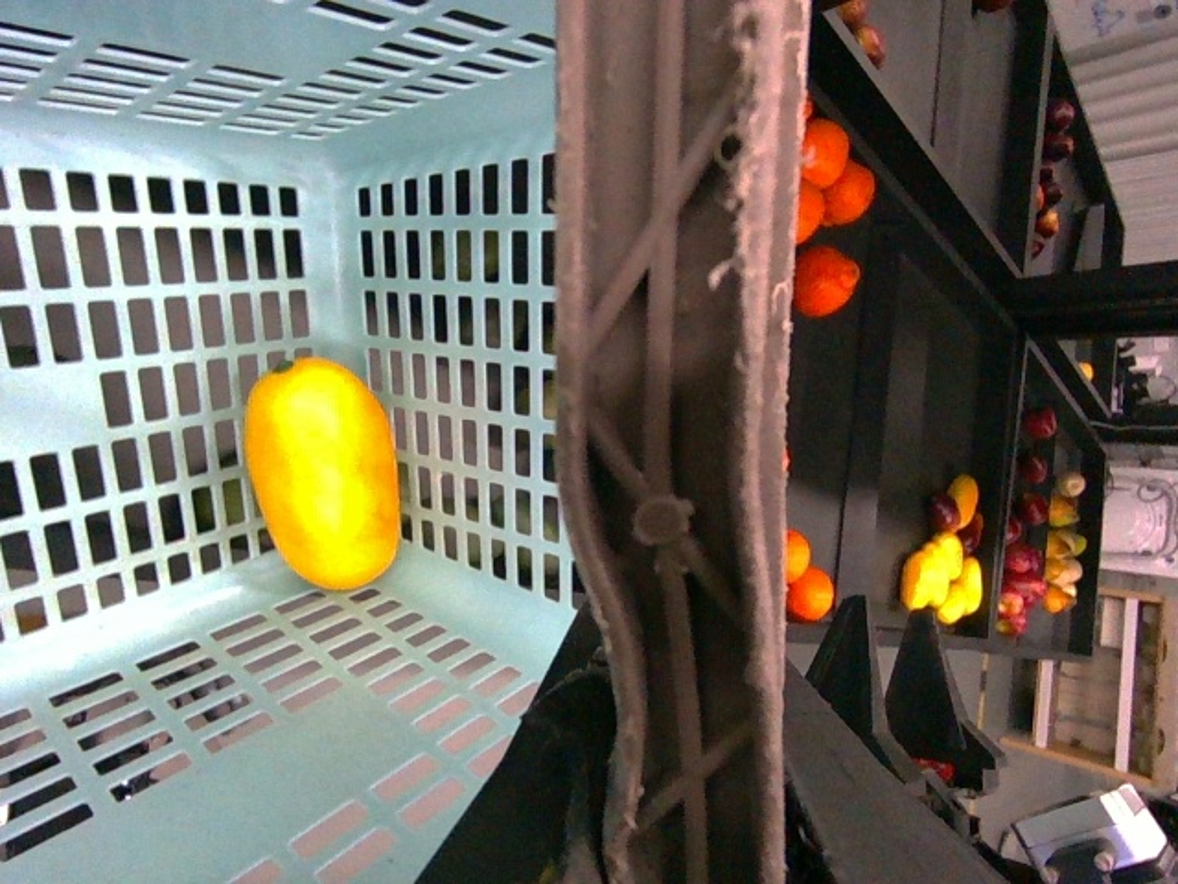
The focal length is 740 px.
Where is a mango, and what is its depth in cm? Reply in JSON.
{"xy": [323, 470], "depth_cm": 30.2}
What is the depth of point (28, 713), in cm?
25.8
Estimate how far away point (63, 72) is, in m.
0.208
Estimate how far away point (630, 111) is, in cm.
6.6
